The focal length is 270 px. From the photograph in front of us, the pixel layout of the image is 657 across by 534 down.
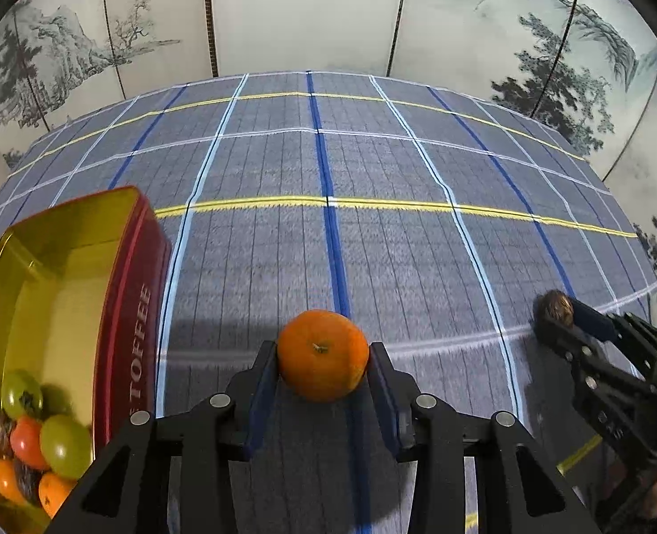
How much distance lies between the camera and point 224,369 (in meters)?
0.13

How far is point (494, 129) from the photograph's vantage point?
33.3 centimetres

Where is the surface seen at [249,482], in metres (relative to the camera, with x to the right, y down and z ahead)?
(-0.036, 0.101, 0.095)

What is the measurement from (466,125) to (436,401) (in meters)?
0.38

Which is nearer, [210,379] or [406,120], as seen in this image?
[210,379]

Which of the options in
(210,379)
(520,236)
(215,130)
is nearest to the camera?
(210,379)

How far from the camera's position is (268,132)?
0.820ft

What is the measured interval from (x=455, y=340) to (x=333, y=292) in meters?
0.08

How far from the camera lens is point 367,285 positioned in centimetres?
16.1

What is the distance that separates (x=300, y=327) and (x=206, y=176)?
16.9cm

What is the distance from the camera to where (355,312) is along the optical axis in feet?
0.49

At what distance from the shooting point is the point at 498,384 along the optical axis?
0.430ft

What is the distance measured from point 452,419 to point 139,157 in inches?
12.89

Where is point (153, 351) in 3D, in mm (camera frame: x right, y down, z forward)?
(-96, 45, 122)

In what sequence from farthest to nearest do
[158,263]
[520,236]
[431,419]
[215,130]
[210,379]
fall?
1. [215,130]
2. [520,236]
3. [158,263]
4. [210,379]
5. [431,419]

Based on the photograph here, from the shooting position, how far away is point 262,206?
0.19 meters

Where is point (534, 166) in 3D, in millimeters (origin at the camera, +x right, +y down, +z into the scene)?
(295, -147, 290)

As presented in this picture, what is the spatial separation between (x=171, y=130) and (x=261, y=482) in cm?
34.3

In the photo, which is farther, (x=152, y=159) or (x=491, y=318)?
(x=152, y=159)

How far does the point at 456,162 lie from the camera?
251 millimetres

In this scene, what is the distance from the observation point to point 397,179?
0.22 m

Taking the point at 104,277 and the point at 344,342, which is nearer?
the point at 344,342

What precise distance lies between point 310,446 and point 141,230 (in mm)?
140
